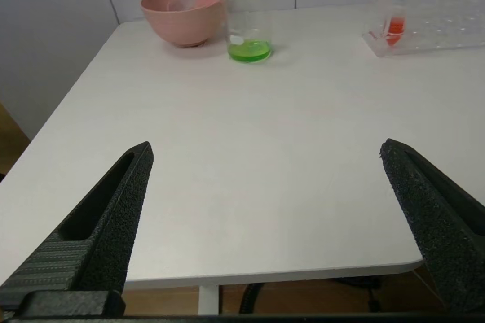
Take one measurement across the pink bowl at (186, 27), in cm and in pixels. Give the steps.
Real span ~ 12.3 cm
Opposite edges: (149, 23), (221, 23)
Apparent span = 221 - 149 = 72 px
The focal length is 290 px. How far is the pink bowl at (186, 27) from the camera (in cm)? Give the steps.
Distance from the camera = focal length * real span / apparent span = 290 * 12.3 / 72 = 49.5 cm
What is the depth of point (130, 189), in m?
0.096
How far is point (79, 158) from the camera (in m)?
0.333
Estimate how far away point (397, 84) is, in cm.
39.7
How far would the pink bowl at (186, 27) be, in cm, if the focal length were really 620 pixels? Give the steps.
Distance from the camera = focal length * real span / apparent span = 620 * 12.3 / 72 = 105.9 cm
